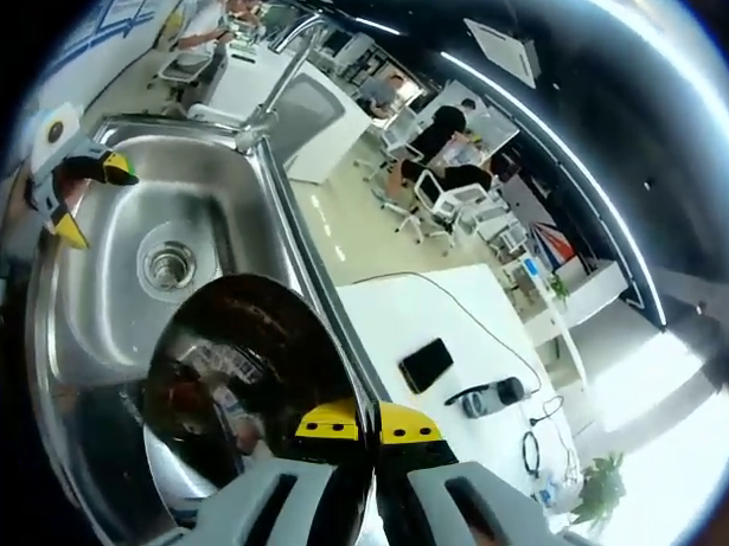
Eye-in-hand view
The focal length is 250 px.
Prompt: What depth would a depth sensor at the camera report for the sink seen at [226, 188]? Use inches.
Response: 18.1 in

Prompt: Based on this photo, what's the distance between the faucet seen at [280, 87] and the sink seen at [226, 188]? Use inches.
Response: 9.4 in

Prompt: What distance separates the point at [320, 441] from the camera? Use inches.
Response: 2.8 in

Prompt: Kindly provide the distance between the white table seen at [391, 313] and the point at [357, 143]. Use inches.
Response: 146.1 in

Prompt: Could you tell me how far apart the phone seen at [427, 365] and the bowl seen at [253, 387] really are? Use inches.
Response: 15.4 in

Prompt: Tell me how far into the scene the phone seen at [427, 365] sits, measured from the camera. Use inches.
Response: 18.4 in

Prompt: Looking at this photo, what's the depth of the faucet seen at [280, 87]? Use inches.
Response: 13.8 in

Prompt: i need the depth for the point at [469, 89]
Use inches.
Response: 134.6 in

